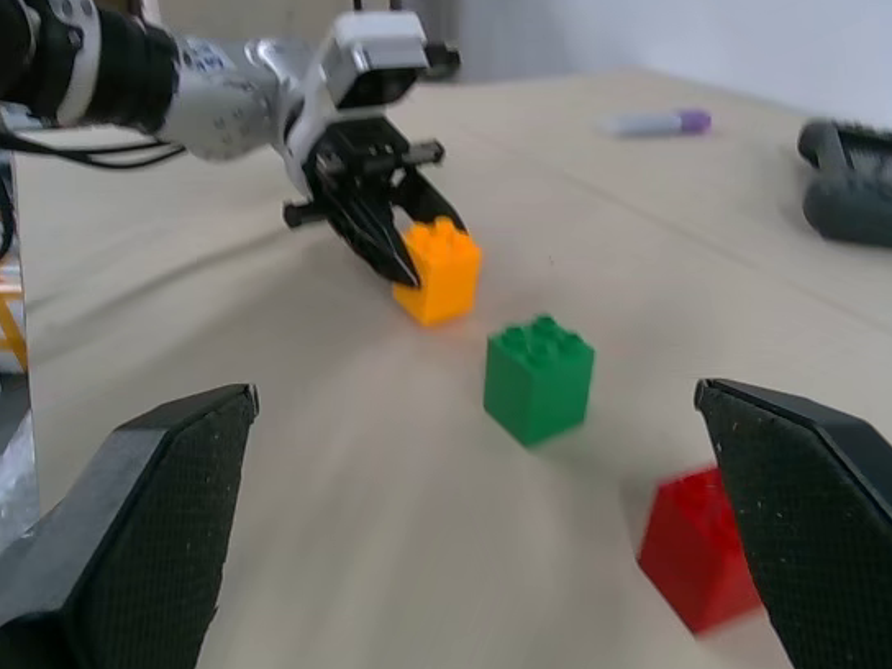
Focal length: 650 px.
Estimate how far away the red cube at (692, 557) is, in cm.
18.9
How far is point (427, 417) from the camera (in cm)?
27.9
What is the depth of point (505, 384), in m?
0.26
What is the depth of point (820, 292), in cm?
37.1
